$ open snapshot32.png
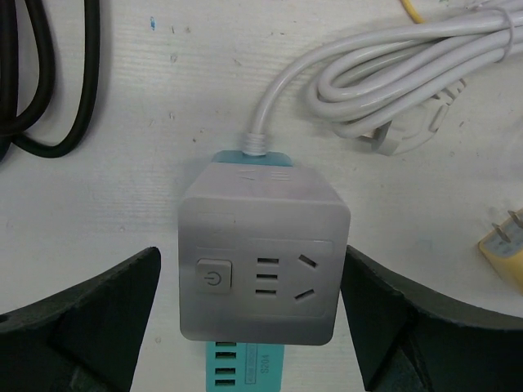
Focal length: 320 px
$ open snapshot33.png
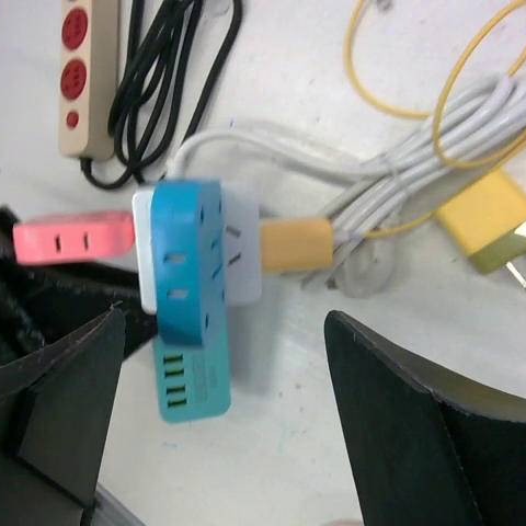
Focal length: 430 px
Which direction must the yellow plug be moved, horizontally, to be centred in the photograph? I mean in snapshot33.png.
left

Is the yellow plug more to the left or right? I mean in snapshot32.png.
right

